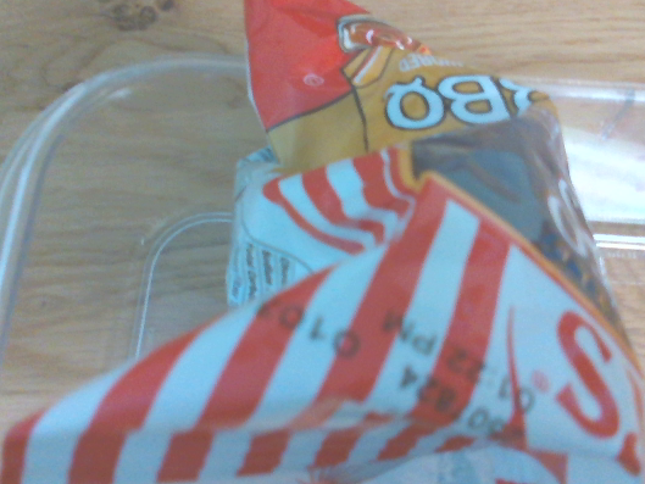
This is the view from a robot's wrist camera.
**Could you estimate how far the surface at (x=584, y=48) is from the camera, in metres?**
0.277 metres

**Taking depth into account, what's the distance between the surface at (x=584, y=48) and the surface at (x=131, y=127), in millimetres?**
170 millimetres

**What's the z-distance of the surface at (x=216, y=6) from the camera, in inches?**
10.6 inches

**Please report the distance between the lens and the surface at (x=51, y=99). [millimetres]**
254 millimetres

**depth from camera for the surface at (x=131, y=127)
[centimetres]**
26.8 centimetres

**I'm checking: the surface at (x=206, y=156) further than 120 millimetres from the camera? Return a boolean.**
true

